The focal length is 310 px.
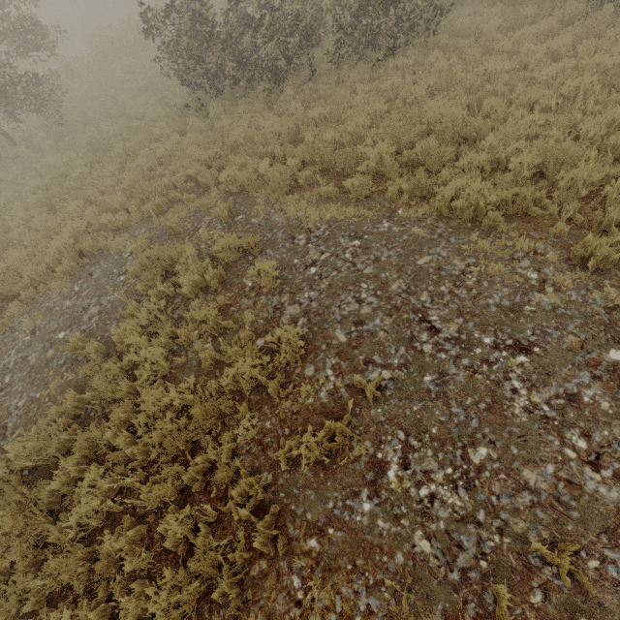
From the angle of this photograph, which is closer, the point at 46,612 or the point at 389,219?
the point at 46,612

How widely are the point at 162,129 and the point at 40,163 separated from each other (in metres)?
6.47

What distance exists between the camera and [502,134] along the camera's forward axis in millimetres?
6312

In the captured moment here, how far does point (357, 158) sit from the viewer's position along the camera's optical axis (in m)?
7.45

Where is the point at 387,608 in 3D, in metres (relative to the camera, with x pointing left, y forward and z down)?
(-0.77, 3.12, 3.01)

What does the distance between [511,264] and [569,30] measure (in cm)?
872

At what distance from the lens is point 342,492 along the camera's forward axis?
381cm

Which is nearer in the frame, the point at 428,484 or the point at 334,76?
the point at 428,484

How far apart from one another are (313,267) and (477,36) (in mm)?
10219

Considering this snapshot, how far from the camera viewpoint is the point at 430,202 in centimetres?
636

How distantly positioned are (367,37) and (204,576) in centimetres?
1411

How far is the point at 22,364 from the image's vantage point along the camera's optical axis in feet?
22.2

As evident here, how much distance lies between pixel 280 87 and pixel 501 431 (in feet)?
40.7

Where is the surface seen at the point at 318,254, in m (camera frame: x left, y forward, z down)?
(-0.17, 6.41, -1.15)

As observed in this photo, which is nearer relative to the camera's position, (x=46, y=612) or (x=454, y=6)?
(x=46, y=612)

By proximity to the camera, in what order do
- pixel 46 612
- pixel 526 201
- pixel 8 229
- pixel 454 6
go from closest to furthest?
pixel 46 612
pixel 526 201
pixel 8 229
pixel 454 6

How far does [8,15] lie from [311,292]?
20513mm

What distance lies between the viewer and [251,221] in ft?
25.4

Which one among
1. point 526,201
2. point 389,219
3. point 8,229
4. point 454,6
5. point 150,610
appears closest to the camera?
point 150,610

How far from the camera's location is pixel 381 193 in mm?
7062

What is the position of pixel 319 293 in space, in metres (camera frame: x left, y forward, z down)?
(-0.17, 5.79, -0.32)

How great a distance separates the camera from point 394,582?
3215 millimetres

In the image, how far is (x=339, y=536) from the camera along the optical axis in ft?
11.7
